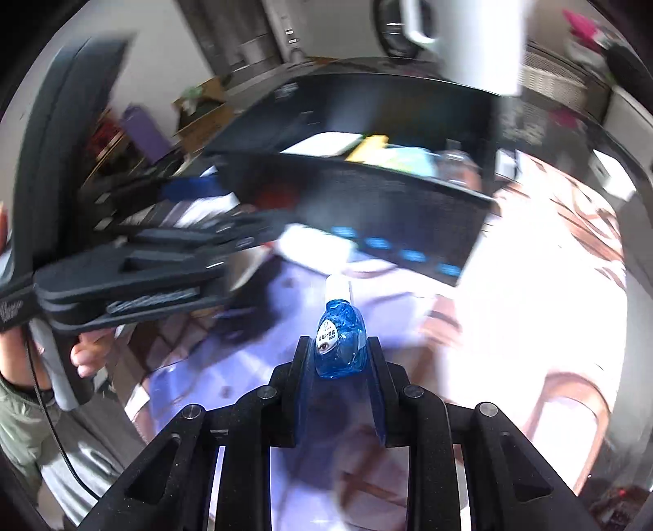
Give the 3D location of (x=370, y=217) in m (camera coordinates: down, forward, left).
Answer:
(-0.034, 0.126, -0.017)

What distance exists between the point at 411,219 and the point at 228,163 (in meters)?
0.120

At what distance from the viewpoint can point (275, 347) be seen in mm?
142

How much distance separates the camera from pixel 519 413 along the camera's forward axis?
0.096 m

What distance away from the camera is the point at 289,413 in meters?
0.072

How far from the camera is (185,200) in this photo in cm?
14.5

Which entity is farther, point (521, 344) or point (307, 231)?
point (307, 231)

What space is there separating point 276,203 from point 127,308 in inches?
4.71

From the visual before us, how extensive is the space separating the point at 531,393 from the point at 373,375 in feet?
0.323

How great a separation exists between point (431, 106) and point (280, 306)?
183mm

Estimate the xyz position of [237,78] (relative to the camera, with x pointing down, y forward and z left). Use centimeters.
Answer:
(-209.5, 176.4, 103.1)

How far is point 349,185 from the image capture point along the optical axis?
112mm

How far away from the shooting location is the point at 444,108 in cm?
14.2

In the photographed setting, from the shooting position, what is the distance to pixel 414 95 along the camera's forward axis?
0.145m

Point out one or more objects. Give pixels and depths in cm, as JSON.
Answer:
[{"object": "small blue dropper bottle", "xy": [339, 343], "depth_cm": 11.7}]

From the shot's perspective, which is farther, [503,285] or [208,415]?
[503,285]

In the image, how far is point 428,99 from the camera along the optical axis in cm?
14.2

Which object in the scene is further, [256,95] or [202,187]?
[256,95]
